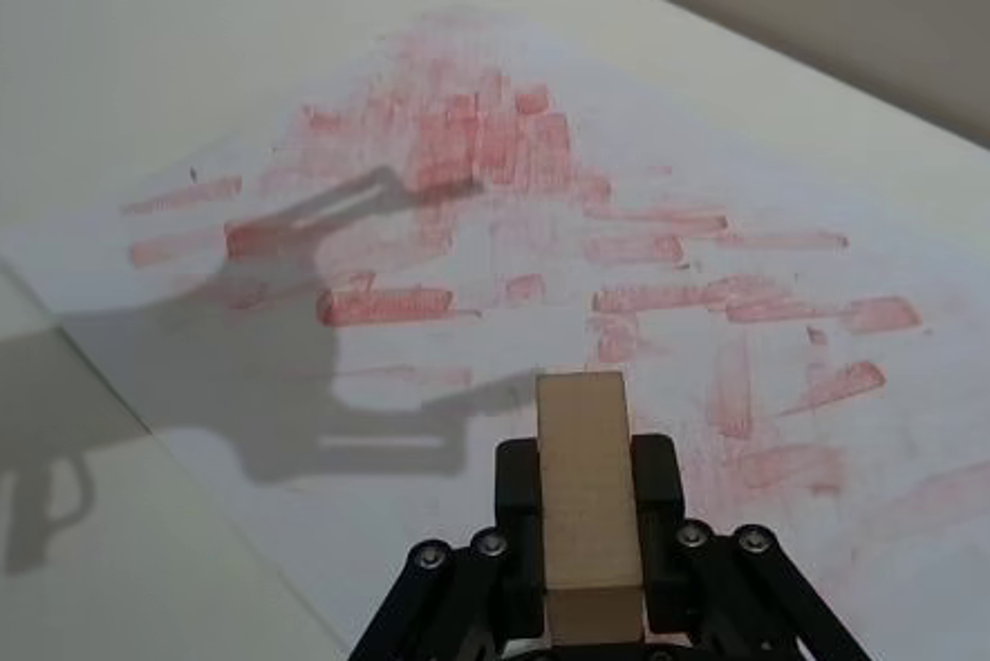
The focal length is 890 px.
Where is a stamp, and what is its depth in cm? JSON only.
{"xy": [587, 514], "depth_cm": 15.3}
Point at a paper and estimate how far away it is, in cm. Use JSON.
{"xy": [587, 263], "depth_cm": 27.7}
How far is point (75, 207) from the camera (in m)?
0.31
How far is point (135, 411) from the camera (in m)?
0.25
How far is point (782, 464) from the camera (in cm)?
23.0
